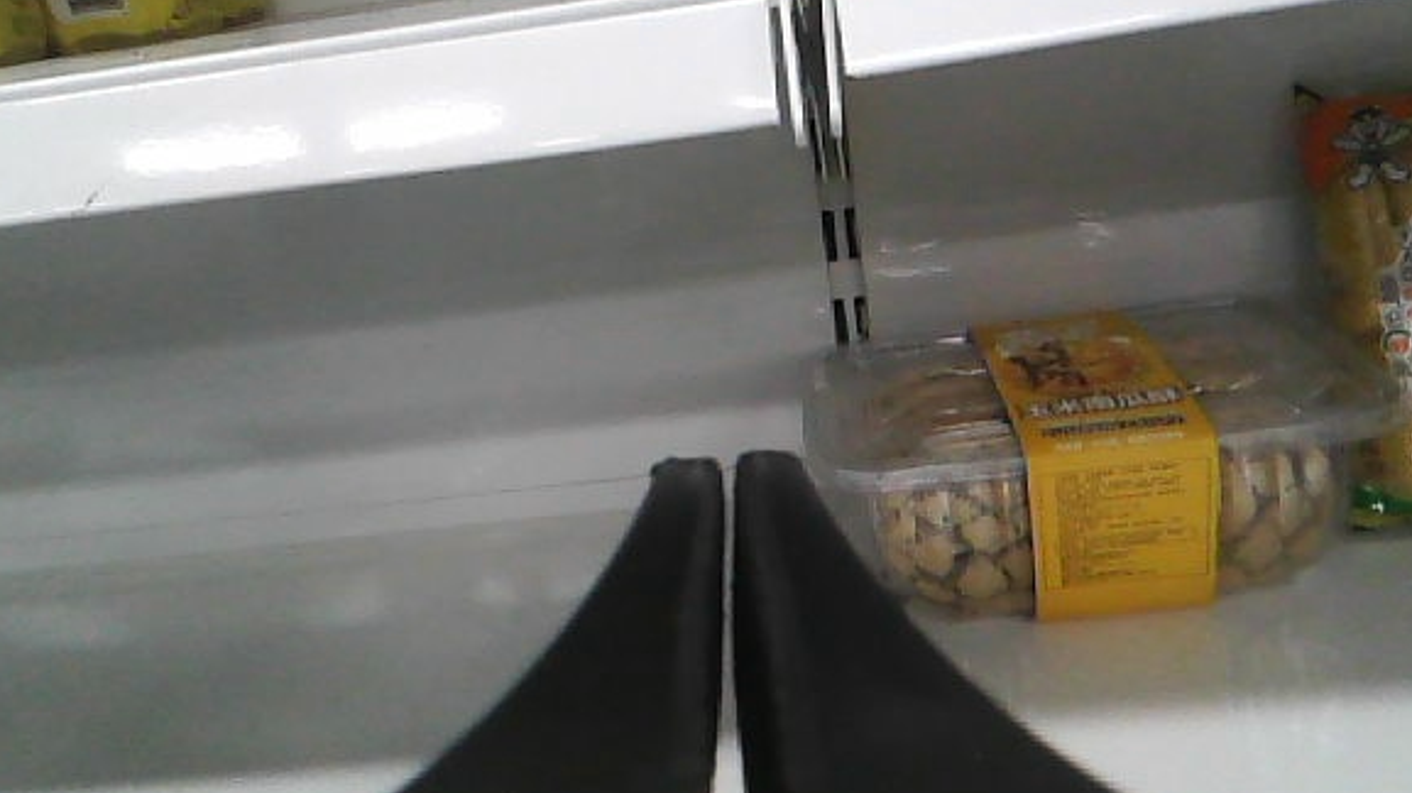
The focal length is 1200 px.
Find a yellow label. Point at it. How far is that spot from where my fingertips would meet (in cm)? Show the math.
Where the fingertips would meet: at (720, 538), depth ≈ 12.0 cm
Yellow label: at (1117, 439), depth ≈ 47.1 cm
Ahead = object depth - fingertip depth = 47.1 - 12.0 = 35.1 cm
Right of the fingertips ≈ 15.4 cm
Down from the fingertips ≈ 4.9 cm
Total distance = √(ahead² + right² + down²) = √(35.1² + 15.4² + 4.9²) = 38.6 cm
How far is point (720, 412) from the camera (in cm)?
65.3
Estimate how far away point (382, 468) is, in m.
0.678
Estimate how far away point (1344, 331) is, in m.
0.558
